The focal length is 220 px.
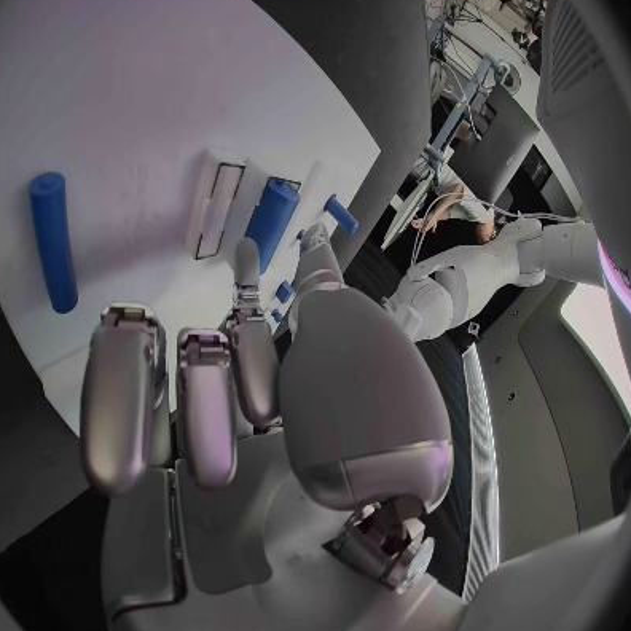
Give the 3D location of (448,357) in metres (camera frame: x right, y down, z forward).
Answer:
(1.691, 0.430, 2.443)

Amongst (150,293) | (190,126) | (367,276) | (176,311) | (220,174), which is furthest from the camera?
(367,276)

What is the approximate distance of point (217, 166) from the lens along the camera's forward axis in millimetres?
92

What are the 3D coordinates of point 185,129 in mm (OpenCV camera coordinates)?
(-59, -71, 73)

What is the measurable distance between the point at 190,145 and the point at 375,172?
342 millimetres

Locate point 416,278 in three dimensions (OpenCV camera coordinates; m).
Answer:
(0.188, -0.053, 0.373)

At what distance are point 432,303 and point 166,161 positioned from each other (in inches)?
15.10

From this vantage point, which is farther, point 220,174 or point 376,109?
point 376,109

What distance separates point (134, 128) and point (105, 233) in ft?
0.143

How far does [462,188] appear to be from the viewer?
126.6 centimetres

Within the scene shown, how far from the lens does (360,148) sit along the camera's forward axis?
0.234 meters

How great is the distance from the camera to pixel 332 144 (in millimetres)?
181

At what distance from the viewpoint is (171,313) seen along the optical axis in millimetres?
148

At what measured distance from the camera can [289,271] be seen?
0.294m

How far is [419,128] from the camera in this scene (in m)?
0.378

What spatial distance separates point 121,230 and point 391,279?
7.845ft

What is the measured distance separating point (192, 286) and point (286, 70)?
0.142 meters

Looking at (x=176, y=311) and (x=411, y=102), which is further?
(x=411, y=102)

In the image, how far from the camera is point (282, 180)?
0.133 m

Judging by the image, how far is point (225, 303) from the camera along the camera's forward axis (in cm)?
21.4

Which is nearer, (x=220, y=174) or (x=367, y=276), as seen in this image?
(x=220, y=174)

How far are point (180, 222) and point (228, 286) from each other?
94 mm

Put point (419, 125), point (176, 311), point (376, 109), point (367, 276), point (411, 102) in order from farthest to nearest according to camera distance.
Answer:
point (367, 276)
point (419, 125)
point (411, 102)
point (376, 109)
point (176, 311)
